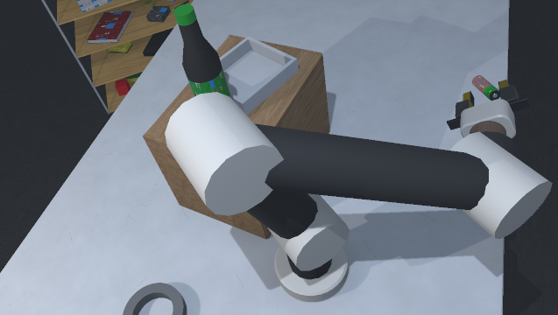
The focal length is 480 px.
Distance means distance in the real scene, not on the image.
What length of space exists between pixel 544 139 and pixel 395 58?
0.888 meters

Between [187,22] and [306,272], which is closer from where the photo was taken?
[187,22]

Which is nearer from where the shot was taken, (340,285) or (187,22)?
(187,22)

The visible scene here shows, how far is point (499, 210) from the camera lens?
0.612m

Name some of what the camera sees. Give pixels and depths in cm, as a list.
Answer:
- tray (254, 71): 92.9 cm
- bottle (199, 55): 72.4 cm
- battery (486, 87): 82.3 cm

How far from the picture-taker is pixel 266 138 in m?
0.538

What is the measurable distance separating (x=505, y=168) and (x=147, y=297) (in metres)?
0.652

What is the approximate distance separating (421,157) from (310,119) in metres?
0.393

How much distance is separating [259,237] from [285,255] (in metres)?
0.090

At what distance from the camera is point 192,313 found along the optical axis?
34.41 inches

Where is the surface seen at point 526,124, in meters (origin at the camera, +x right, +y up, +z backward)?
(0.946, 0.126, -1.834)

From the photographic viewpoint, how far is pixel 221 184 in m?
0.514

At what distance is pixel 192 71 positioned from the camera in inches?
29.08

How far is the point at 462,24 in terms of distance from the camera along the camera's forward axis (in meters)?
1.285

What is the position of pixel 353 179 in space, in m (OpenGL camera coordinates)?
(0.089, -0.027, -0.575)

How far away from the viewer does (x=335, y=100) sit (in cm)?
117.1

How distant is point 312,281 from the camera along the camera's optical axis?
2.768 ft
